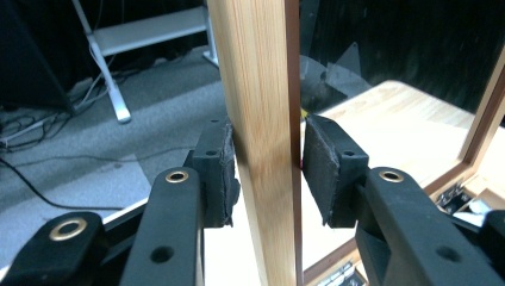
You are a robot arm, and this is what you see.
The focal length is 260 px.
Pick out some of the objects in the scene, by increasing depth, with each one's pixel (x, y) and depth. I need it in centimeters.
black panel: [26, 78], 122.6 cm
black cable: [20, 125], 142.7 cm
black cable: [45, 126], 143.6 cm
white metal desk frame: [138, 33], 160.7 cm
black cable: [119, 78], 180.8 cm

